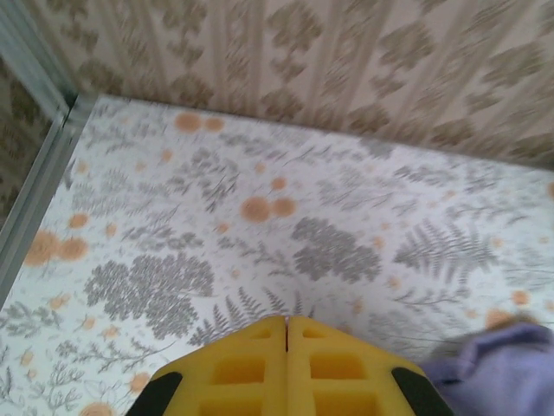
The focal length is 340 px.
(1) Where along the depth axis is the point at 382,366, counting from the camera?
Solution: About 6.5 cm from the camera.
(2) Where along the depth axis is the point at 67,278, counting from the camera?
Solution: About 41.3 cm from the camera.
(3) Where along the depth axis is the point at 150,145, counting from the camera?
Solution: About 50.2 cm from the camera.
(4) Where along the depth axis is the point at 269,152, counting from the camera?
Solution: About 52.0 cm from the camera.
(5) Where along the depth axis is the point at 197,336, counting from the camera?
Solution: About 40.2 cm from the camera.
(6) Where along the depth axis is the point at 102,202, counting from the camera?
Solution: About 45.8 cm from the camera.
